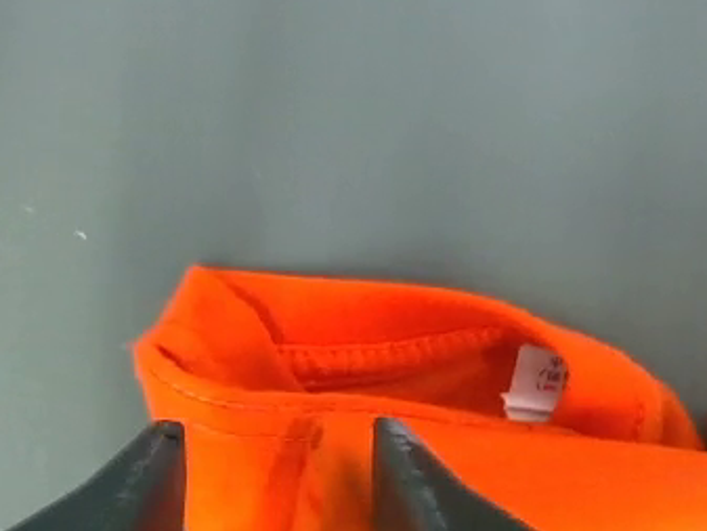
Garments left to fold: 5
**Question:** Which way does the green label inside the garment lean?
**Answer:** The label is white, not green.

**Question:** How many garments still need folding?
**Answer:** 5 garments

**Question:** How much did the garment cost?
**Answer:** The photo can't tell that.

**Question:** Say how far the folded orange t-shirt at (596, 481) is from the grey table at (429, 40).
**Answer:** The distance from the folded orange t-shirt at (596, 481) to the grey table at (429, 40) is 11.6 cm.

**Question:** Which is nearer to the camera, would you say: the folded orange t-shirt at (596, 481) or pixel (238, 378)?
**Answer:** In this photo, of the folded orange t-shirt at (596, 481) and pixel (238, 378), the one closer to the camera is the folded orange t-shirt at (596, 481).

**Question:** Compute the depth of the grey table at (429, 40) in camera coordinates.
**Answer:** Seen from the camera, the grey table at (429, 40) lies at a depth of 21.2 cm.

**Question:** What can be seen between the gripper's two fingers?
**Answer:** Orange fabric.

